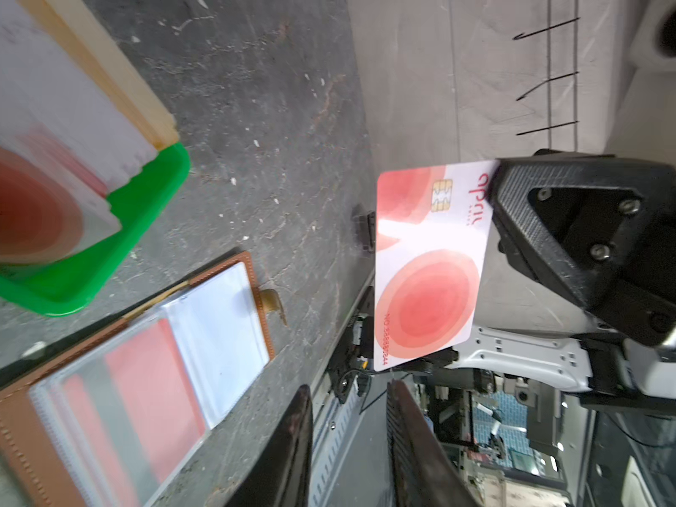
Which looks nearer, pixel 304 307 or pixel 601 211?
pixel 601 211

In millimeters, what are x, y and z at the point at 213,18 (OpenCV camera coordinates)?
(-102, -182, 233)

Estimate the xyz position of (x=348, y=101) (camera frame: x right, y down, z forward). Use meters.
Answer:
(0.021, -0.252, 0.492)

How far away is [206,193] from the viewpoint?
0.225 metres

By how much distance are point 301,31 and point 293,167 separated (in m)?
0.176

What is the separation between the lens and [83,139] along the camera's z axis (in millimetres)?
115

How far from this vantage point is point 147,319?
17.8cm

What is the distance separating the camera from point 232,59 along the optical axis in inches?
9.87

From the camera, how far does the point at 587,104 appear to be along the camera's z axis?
468 mm

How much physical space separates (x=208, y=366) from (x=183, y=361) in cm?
2.1

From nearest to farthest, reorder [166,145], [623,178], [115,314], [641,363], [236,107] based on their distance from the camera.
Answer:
[623,178] < [166,145] < [115,314] < [236,107] < [641,363]

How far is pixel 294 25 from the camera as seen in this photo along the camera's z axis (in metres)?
0.344

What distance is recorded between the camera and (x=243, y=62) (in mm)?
264

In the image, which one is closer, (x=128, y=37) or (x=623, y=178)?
(x=623, y=178)

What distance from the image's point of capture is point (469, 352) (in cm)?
39.3

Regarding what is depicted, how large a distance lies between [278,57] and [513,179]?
0.993 feet

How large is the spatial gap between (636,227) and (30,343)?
0.903 ft

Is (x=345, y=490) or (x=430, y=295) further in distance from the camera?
(x=345, y=490)

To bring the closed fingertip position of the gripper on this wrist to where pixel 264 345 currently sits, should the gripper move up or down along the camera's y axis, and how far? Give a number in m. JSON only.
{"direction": "down", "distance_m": 0.031}

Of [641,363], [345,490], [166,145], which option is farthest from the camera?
[345,490]

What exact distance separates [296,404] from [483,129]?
0.626m

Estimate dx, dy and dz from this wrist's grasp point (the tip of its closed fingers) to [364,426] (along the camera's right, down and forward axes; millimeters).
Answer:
(44, 231, 403)

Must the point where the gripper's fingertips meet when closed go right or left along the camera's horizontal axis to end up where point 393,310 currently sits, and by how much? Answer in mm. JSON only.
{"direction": "right", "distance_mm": 19}

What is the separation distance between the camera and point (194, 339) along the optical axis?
0.672 ft

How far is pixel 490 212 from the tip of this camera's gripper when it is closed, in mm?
88

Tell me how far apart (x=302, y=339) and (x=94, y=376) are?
20.7 centimetres

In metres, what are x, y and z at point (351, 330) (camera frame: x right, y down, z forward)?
(0.023, 0.111, 0.448)
